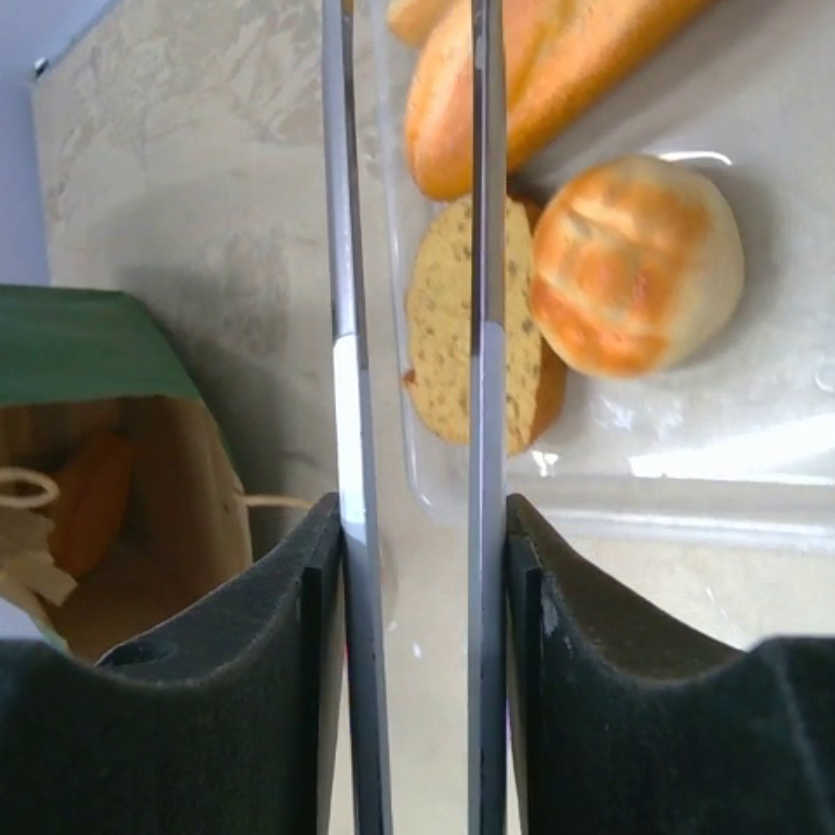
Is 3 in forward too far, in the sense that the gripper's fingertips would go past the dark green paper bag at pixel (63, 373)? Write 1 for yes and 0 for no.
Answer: 0
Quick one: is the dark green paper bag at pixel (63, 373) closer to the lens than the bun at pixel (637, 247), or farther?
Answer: farther
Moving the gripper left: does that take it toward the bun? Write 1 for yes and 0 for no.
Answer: 0
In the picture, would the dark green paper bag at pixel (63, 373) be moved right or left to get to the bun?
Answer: right
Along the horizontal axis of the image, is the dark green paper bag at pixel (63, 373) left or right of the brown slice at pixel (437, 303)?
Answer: left
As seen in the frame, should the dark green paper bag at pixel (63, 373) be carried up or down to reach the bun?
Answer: up
